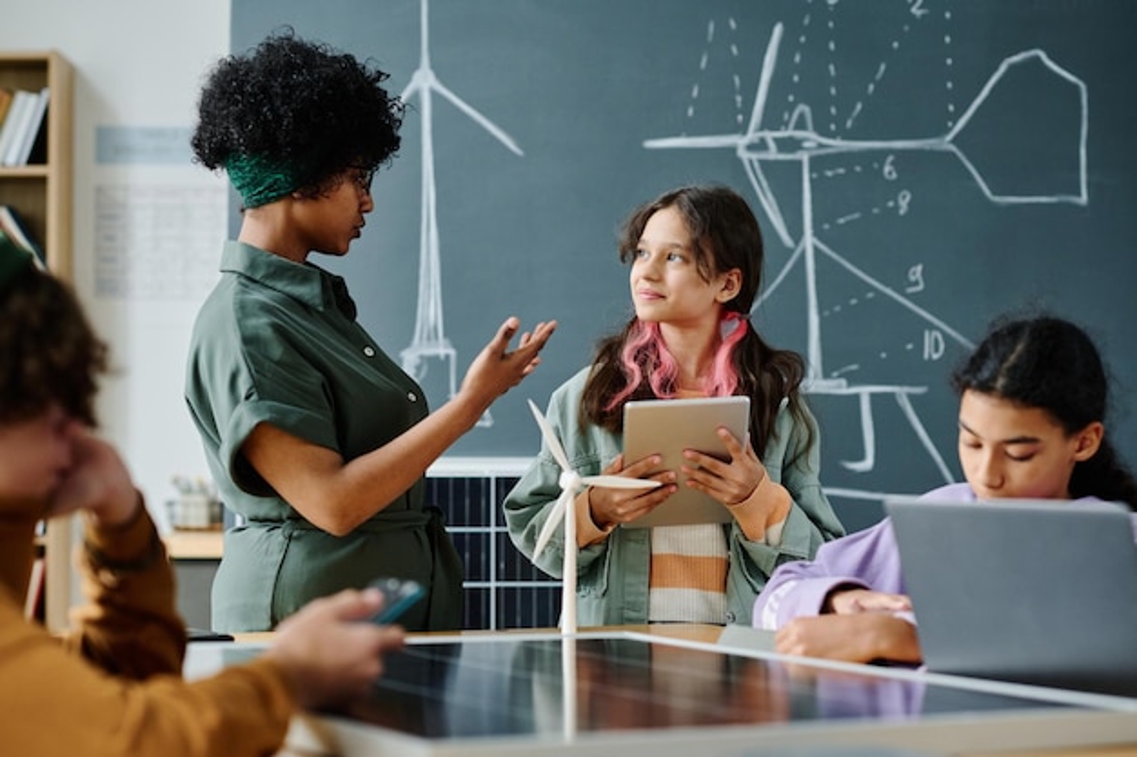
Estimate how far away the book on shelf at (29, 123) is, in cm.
450.0
